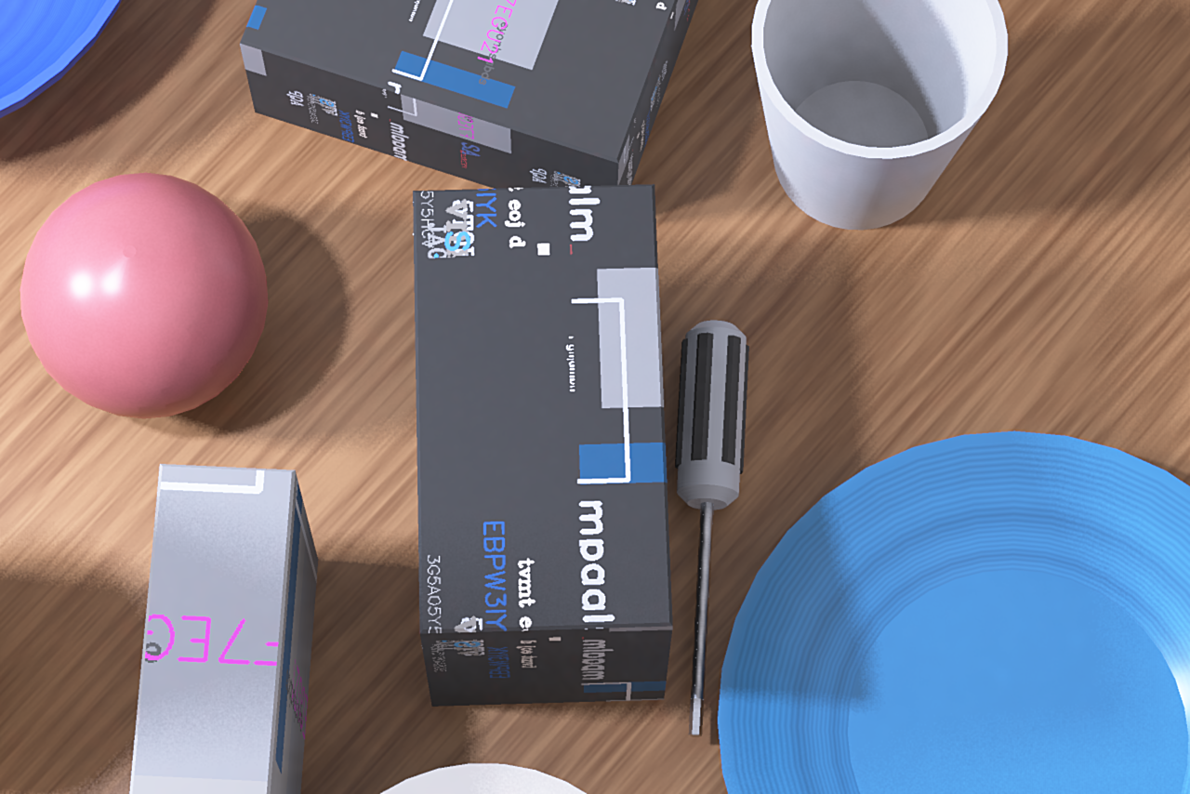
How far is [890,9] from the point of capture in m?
0.928

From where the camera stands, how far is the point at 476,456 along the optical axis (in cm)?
84.6

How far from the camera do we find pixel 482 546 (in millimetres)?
838

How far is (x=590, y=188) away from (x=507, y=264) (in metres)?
0.030

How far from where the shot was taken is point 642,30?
91.8 cm

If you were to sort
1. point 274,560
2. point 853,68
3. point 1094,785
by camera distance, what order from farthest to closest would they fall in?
point 853,68 → point 1094,785 → point 274,560

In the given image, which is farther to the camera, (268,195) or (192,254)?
(268,195)

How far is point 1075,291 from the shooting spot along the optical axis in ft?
3.107

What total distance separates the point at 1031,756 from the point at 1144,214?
164 millimetres

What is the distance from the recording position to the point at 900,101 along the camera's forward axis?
37.83 inches

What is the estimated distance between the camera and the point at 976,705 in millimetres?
904

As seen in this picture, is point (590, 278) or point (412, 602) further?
point (412, 602)

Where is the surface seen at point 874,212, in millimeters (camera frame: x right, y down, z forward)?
(78, -52, 933)

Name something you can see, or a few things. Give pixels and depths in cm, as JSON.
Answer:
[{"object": "cup", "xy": [872, 98], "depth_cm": 96.1}, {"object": "ball", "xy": [143, 295], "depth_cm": 87.6}]

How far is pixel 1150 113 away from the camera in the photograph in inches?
37.98

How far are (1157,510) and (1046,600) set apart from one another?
1.53 inches

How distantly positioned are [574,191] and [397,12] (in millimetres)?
87

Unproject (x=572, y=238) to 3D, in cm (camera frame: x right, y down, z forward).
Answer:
(-0.6, -4.1, 86.5)
